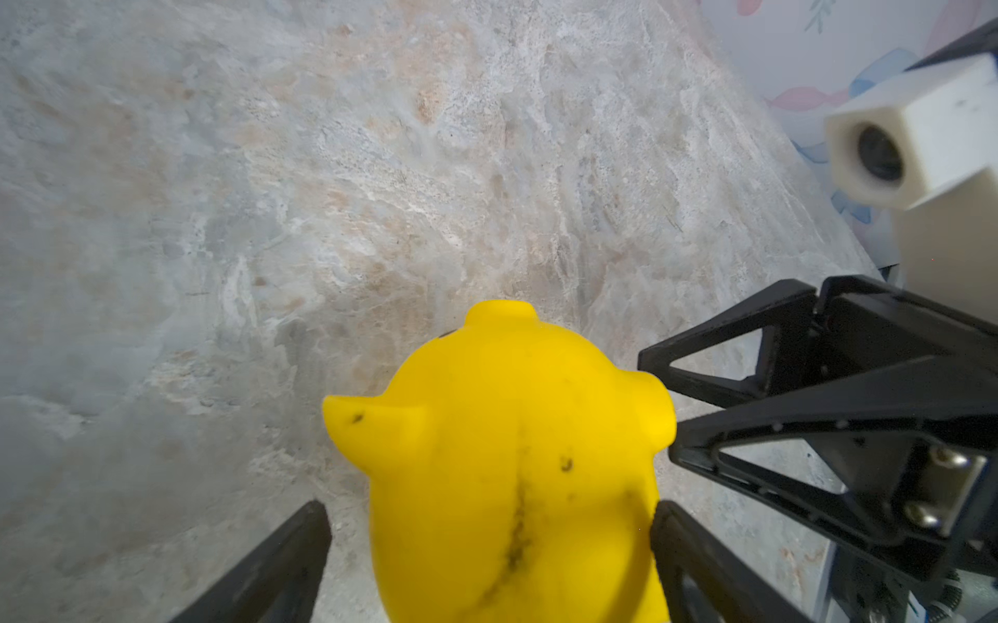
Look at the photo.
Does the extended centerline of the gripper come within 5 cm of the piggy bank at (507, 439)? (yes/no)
Yes
